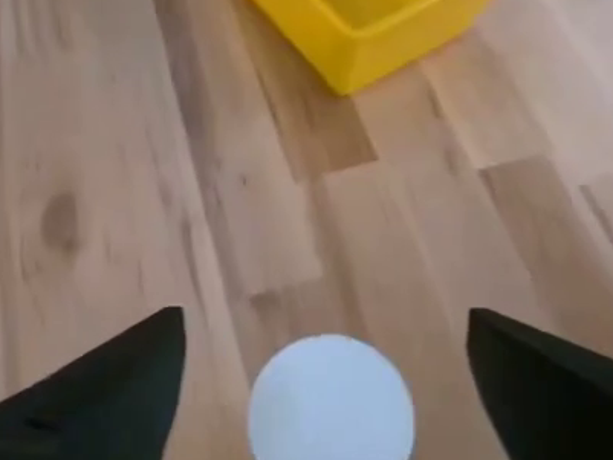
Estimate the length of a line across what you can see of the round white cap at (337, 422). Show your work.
Real size ≈ 4.4 cm
Edges: (248, 422), (413, 422)
Size in pixels = 413 - 248 = 165 px
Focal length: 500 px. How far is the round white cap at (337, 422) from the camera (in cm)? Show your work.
Depth = focal length × real size / size in pixels = 500 × 4.4 / 165 = 13.3 cm
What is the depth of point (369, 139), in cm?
24.9
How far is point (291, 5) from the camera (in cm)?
23.1
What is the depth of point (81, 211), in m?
0.23
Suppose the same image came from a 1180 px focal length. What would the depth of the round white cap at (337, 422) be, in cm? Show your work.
Depth = focal length × real size / size in pixels = 1180 × 4.4 / 165 = 31.5 cm
